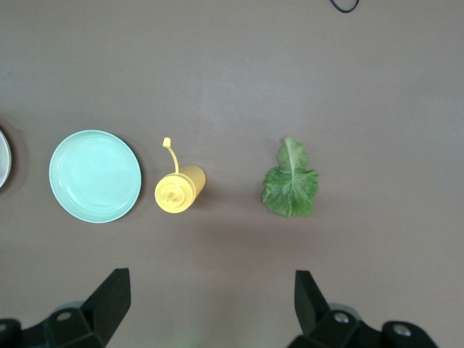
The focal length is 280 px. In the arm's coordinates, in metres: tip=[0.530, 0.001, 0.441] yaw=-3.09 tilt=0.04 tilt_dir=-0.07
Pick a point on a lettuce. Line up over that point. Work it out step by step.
Lettuce: pixel (291, 185)
Going straight down, the gripper lands at: (235, 180)
Error right in the image ≈ 0.116 m
Error up in the image ≈ -0.009 m
Image right, in the arm's axes = (cos(yaw), sin(yaw)) = (cos(-3.09), sin(-3.09)) = (-0.999, -0.052)
Image up, in the arm's axes = (-sin(yaw), cos(yaw)) = (0.052, -0.999)
Move = error right × image right + error up × image up = 0.116 × (-0.999, -0.052) + (-0.009) × (0.052, -0.999) = (-0.116, 0.003) m
Target = tip + move = (0.530, 0.001) + (-0.116, 0.003) = (0.414, 0.004) m
Distance to move = √((-0.116)² + 0.003²) = 0.116 m
Lined up before moving (within 0.02 m)? 0.116 ≥ 0.02, so no
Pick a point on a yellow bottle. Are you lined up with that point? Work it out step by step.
Yellow bottle: pixel (176, 191)
Going straight down, the gripper lands at: (235, 180)
Error right in the image ≈ -0.086 m
Error up in the image ≈ 0.005 m, after correcting for the viewing angle (in raw pixels, the point is below the landing spot)
Image right, in the arm's axes = (cos(yaw), sin(yaw)) = (cos(-3.09), sin(-3.09)) = (-0.999, -0.052)
Image up, in the arm's axes = (-sin(yaw), cos(yaw)) = (0.052, -0.999)
Move = error right × image right + error up × image up = -0.086 × (-0.999, -0.052) + 0.005 × (0.052, -0.999) = (0.086, -0.001) m
Target = tip + move = (0.530, 0.001) + (0.086, -0.001) = (0.616, 0.000) m
Distance to move = √(0.086² + (-0.001)²) = 0.086 m
Lined up (within 0.02 m)? 0.086 ≥ 0.02, so no
